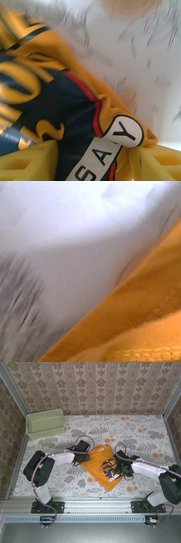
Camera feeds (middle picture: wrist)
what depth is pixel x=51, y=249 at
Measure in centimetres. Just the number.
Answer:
9.9
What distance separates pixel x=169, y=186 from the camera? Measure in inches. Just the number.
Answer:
4.6
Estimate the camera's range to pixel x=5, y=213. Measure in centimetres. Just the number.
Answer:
9.5
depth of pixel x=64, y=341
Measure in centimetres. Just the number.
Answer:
9.3
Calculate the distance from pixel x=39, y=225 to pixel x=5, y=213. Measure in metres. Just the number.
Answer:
0.012
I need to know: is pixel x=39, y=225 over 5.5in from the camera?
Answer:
no
